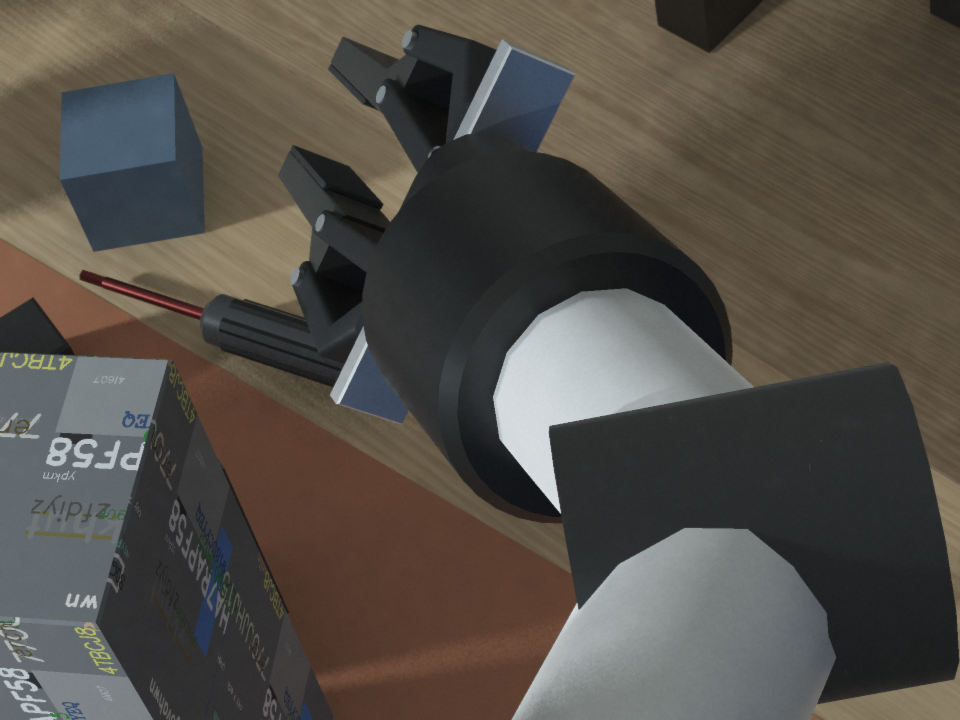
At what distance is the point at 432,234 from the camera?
48.8cm

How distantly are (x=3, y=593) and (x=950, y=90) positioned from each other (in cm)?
152.9

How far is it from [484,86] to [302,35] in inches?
62.50

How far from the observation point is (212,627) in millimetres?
599

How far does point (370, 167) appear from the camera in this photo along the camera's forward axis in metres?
0.865

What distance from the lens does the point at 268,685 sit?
64.8cm

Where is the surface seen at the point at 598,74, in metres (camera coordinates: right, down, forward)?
(0.102, -0.245, 2.018)

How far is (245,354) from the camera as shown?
81.1 cm

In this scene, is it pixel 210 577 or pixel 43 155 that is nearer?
pixel 210 577

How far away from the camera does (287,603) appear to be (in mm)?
763

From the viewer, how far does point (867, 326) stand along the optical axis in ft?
5.993

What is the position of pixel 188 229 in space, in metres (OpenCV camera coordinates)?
(-0.106, -0.047, 0.856)

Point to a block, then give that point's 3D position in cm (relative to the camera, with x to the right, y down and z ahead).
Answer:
[132,162], at (-12.2, -6.9, 82.8)

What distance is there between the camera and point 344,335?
0.556 meters

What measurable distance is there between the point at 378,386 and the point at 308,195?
7.1 cm

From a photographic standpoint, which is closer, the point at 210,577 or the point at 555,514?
the point at 555,514

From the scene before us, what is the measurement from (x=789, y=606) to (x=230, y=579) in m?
0.257
